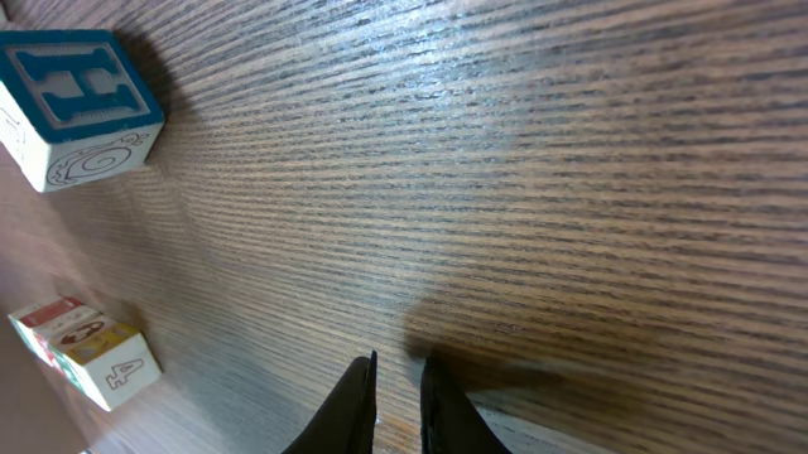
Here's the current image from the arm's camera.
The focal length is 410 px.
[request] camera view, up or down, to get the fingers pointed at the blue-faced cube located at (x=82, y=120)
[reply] up
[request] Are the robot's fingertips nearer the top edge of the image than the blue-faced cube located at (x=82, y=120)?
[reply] no
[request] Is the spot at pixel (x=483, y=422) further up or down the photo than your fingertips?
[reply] down
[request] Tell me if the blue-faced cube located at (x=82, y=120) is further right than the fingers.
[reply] no
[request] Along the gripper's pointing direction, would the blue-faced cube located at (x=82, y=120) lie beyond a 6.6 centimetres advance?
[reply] no
